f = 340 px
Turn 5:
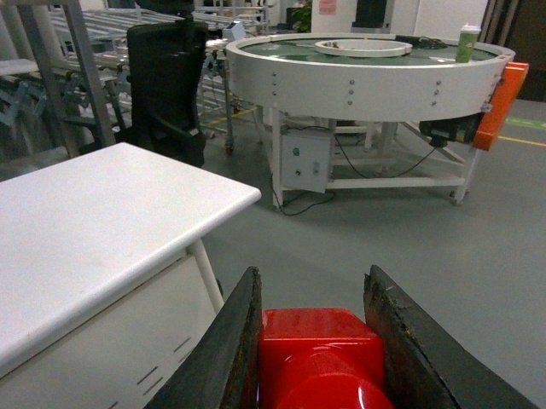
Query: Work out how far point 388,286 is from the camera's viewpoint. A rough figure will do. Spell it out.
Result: Nine centimetres.
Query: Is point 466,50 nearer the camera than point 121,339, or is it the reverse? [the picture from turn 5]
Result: Point 121,339.
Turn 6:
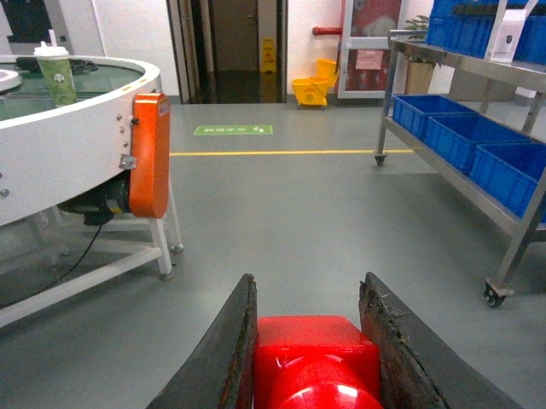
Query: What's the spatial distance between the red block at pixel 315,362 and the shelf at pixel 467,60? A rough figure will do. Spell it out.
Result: One hundred eighty-three centimetres.
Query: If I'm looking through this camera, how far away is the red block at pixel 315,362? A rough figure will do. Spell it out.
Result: Eight centimetres.
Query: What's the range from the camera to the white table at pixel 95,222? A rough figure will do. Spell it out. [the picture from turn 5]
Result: Sixty-one centimetres.
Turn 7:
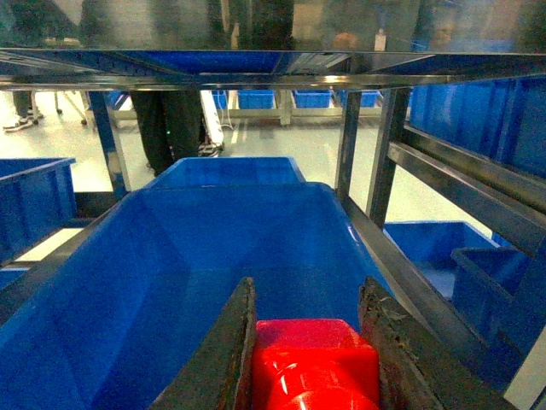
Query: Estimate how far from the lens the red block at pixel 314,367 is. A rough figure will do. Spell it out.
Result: Seven centimetres.
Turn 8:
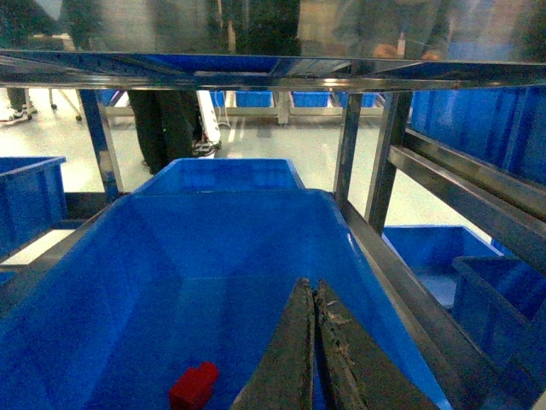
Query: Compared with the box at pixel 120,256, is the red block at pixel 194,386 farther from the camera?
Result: No.
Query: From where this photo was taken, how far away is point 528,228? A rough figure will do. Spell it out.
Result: Forty-three centimetres.
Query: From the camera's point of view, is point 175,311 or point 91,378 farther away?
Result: Point 175,311.
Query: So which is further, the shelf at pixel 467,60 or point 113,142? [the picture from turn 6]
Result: The shelf at pixel 467,60.
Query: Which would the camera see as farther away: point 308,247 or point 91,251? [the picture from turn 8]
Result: Point 308,247.
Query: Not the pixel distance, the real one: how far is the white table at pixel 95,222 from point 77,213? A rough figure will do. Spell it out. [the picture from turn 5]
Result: Five centimetres.
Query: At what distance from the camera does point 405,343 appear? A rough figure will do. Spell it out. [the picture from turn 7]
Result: Seven centimetres.
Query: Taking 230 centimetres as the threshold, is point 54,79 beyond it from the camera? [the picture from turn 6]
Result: No.
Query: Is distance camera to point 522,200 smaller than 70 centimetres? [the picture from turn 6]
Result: No.
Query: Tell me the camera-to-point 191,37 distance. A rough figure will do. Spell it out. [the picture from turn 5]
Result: One hundred forty-one centimetres.
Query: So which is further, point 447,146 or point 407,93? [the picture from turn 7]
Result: Point 407,93.
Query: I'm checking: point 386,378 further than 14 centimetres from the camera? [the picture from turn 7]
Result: No.
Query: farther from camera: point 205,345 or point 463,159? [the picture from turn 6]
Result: Point 463,159.
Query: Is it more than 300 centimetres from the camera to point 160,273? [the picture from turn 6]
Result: No.
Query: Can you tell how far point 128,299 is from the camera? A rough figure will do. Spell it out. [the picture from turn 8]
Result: Fifty-one centimetres.
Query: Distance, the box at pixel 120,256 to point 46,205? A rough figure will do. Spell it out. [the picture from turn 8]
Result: Fifty-seven centimetres.
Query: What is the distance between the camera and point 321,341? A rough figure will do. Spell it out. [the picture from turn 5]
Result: Eight centimetres.
